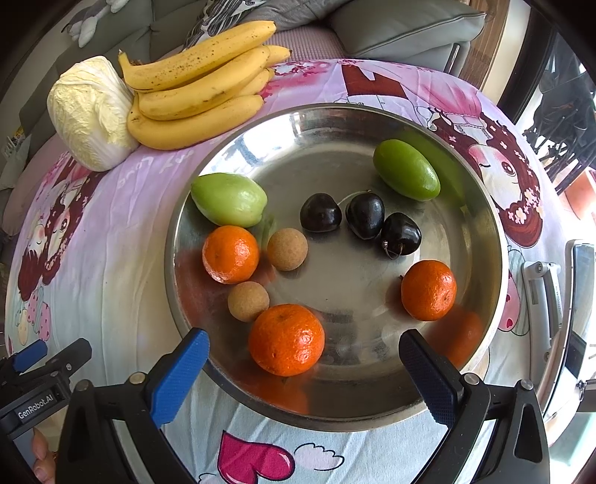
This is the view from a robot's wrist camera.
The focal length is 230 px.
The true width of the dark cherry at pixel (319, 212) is 1.1 in.
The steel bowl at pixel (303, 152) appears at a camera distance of 7.4 in.
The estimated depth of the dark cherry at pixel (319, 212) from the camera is 5.9 in.
